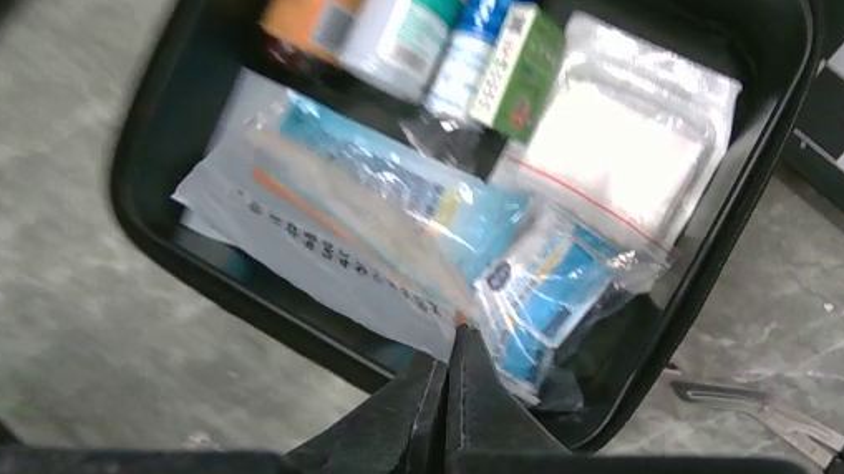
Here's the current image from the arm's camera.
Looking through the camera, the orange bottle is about 313 millimetres away.
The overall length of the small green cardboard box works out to 58 millimetres.
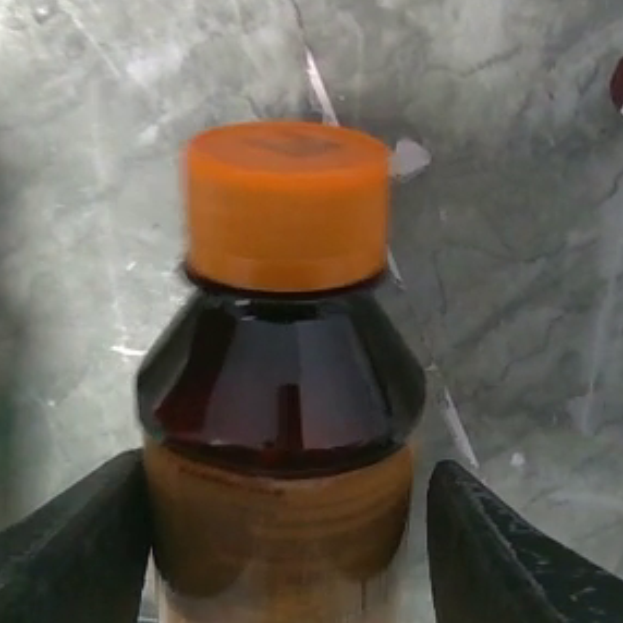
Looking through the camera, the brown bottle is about 115 millimetres away.
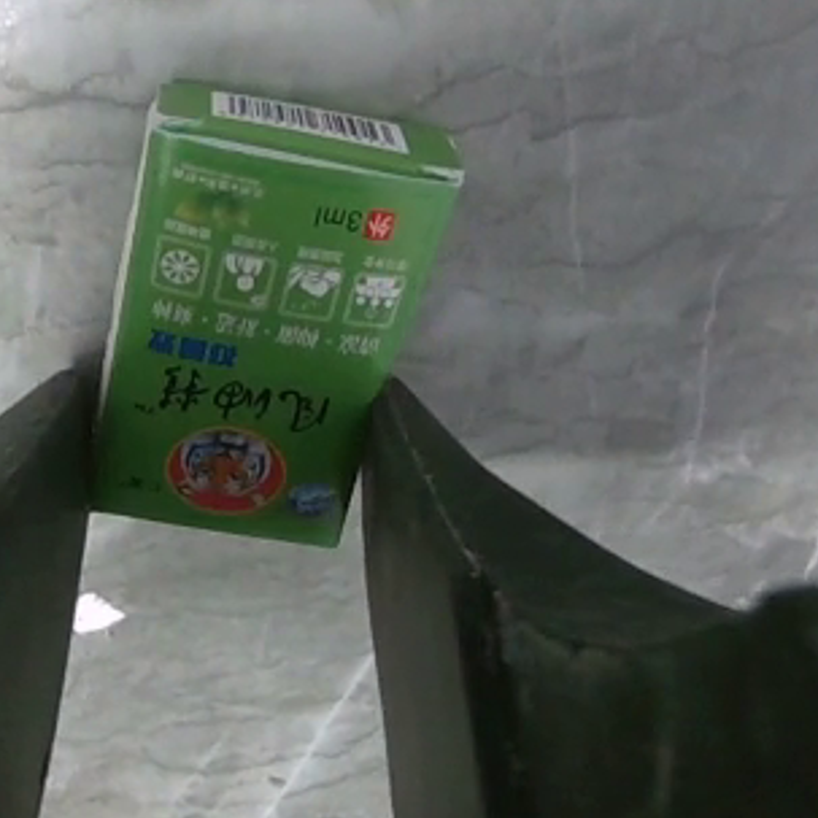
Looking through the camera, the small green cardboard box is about 119 millimetres away.
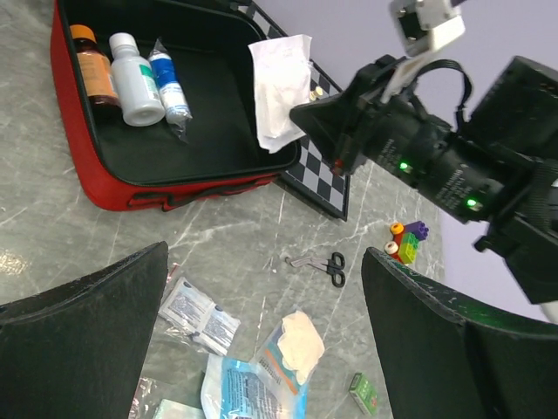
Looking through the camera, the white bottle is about 371 millimetres away.
